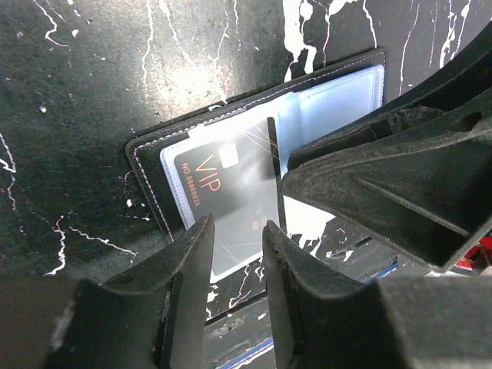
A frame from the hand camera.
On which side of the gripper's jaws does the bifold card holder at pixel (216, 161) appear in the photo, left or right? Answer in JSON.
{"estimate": "left"}
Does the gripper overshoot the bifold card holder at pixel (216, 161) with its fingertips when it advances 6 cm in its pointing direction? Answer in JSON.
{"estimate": true}
